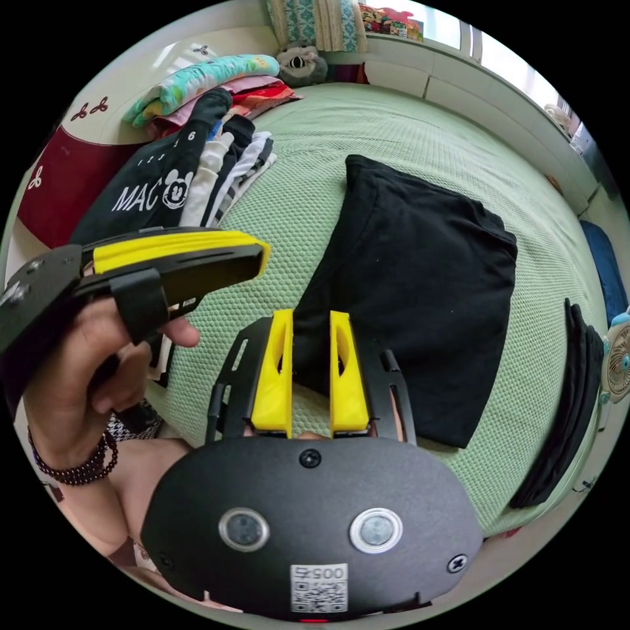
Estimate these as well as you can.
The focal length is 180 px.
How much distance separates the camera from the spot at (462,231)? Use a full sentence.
The spot at (462,231) has a depth from the camera of 6.9 inches.
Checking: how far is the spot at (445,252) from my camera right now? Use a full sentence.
The depth of the spot at (445,252) is 6.7 inches.
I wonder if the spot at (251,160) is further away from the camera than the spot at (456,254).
Yes.
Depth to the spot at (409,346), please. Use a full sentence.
The spot at (409,346) lies at roughly 6.2 inches from the camera.
